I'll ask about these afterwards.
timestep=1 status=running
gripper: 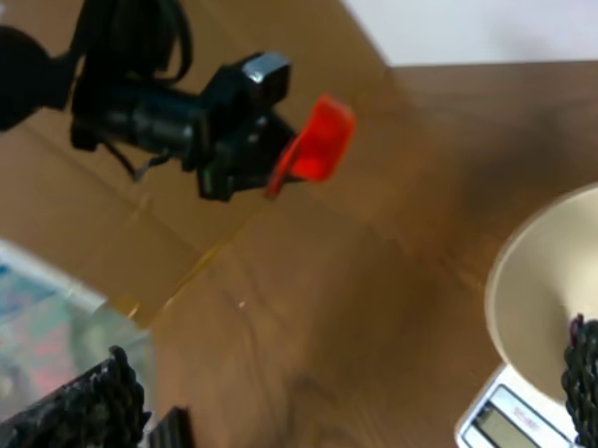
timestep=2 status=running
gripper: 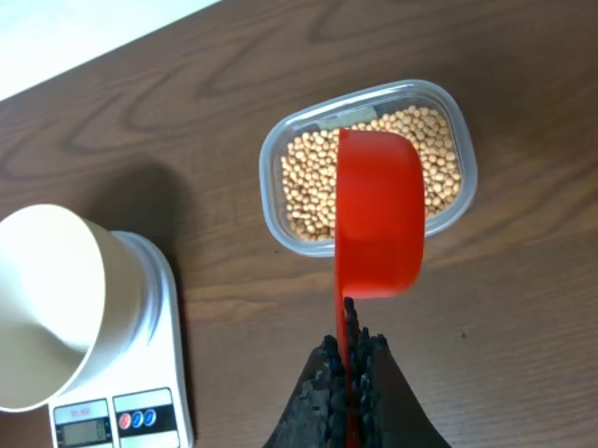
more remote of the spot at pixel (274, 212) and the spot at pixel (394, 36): the spot at pixel (394, 36)
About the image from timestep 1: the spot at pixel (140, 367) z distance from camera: 34.3 inches
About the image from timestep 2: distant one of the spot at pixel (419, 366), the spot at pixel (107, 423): the spot at pixel (107, 423)
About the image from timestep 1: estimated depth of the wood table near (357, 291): 22.2 inches
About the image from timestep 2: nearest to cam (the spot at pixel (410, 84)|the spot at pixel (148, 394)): the spot at pixel (410, 84)
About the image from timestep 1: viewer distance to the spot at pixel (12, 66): 11.8 inches
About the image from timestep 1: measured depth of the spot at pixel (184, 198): 37.1 inches
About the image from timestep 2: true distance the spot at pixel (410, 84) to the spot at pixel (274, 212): 5.5 inches
